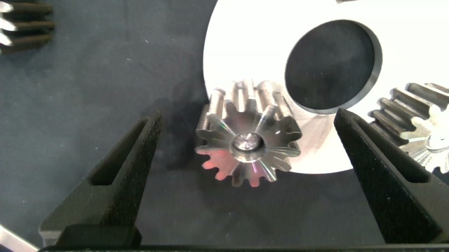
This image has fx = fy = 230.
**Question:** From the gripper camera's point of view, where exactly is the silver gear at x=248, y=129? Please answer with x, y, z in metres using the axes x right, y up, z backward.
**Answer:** [0.009, -0.001, -0.100]

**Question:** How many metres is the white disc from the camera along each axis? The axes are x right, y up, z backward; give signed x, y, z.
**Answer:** [0.015, 0.050, -0.115]

